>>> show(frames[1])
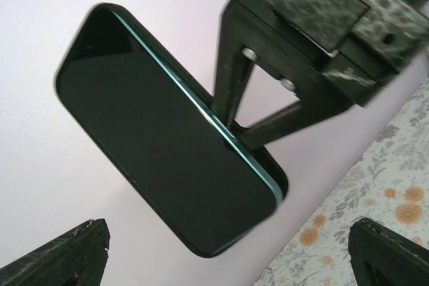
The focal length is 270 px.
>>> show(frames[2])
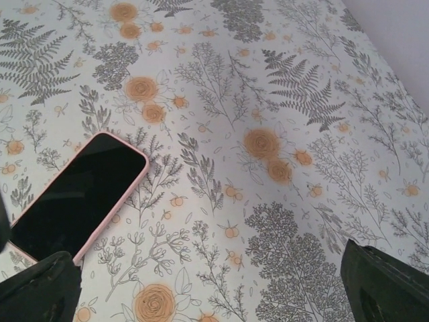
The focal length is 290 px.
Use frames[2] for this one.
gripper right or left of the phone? right
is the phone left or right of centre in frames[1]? left
